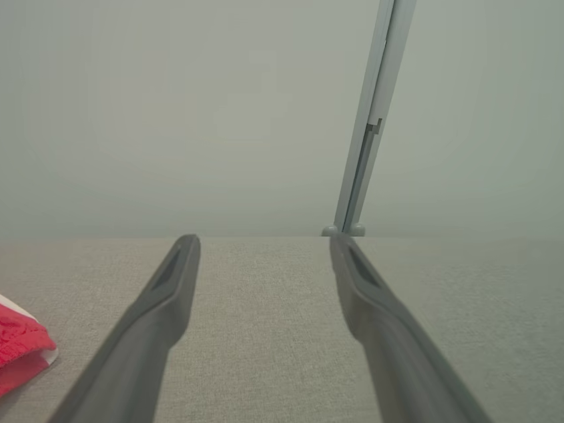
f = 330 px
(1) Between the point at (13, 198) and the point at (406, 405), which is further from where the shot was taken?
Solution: the point at (13, 198)
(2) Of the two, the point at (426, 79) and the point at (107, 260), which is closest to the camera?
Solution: the point at (107, 260)
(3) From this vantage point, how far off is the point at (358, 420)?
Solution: 23.4 cm
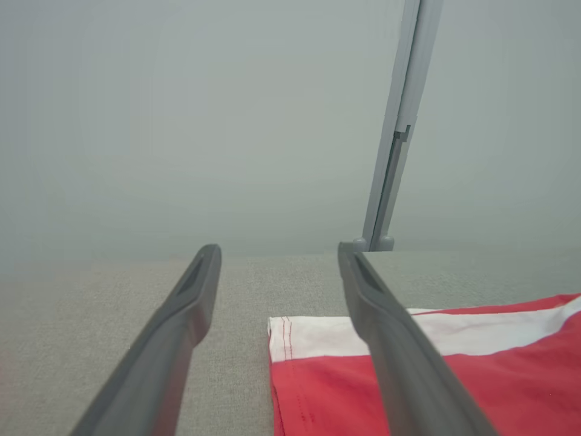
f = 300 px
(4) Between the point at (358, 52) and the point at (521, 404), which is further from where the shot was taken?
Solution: the point at (358, 52)
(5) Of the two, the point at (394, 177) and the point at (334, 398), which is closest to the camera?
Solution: the point at (334, 398)
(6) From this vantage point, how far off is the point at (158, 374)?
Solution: 5.9 cm
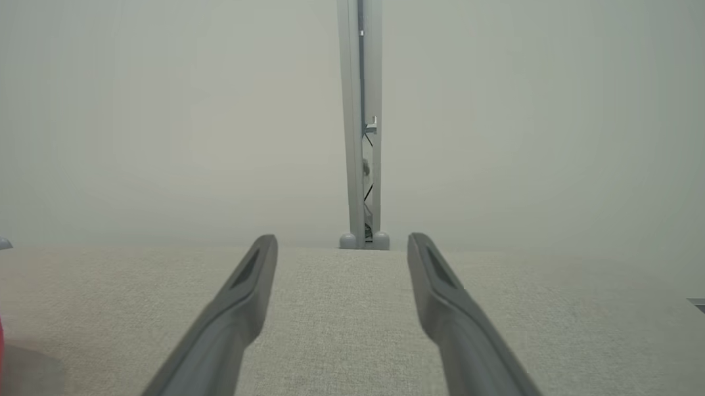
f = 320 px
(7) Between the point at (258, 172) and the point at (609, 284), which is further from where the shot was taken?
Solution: the point at (258, 172)
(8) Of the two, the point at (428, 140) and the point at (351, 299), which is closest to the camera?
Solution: the point at (351, 299)
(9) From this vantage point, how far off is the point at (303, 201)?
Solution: 72.9 cm
